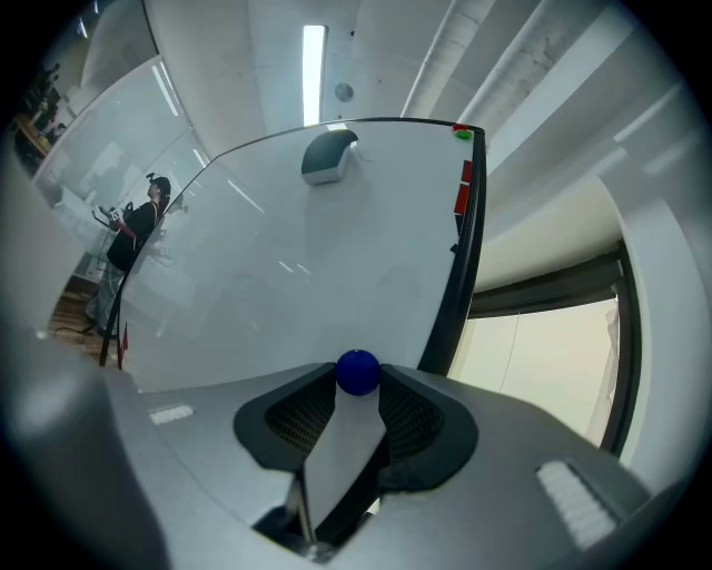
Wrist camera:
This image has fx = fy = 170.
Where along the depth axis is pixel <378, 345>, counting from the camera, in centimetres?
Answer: approximately 11.5 centimetres
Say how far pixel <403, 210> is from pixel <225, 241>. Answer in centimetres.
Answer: approximately 25.4 centimetres
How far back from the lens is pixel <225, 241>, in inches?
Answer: approximately 8.4 inches
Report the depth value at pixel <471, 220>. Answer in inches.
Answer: approximately 5.4 inches
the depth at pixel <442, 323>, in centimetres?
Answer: approximately 11.1 centimetres
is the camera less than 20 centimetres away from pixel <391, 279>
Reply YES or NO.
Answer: YES
